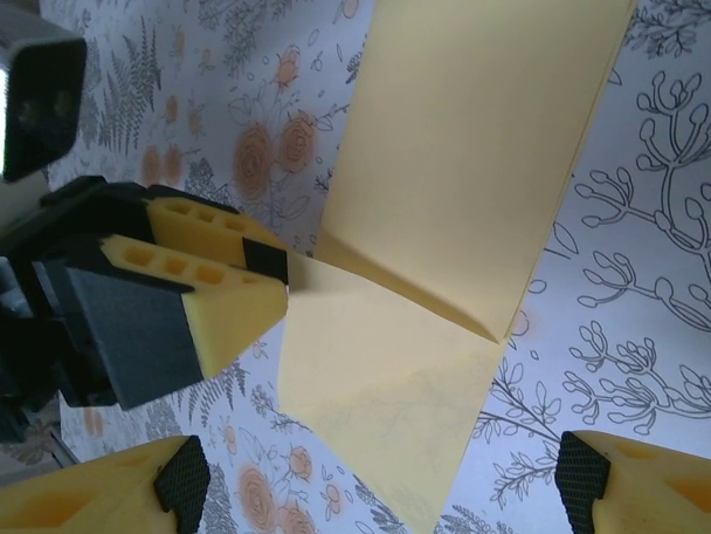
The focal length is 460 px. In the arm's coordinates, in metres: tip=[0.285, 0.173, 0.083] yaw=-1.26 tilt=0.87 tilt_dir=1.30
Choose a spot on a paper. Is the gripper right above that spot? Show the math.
Paper: at (468, 151)
Where the gripper would land: (539, 389)
Offset right in the picture ≈ -0.022 m
Offset up in the picture ≈ 0.079 m
Picture right, in the arm's axes = (cos(yaw), sin(yaw)) = (cos(-1.26), sin(-1.26)) = (0.306, -0.952)
Picture up, in the arm's axes = (-sin(yaw), cos(yaw)) = (0.952, 0.306)
Move = offset right * picture right + offset up * picture up = -0.022 * (0.306, -0.952) + 0.079 * (0.952, 0.306) = (0.068, 0.045) m
Goal = tip + move = (0.285, 0.173) + (0.068, 0.045) = (0.353, 0.218) m
Distance to move = sqrt(0.068^2 + 0.045^2) = 0.082 m
Lined up (within 0.02 m)? 0.082 >= 0.02, so no
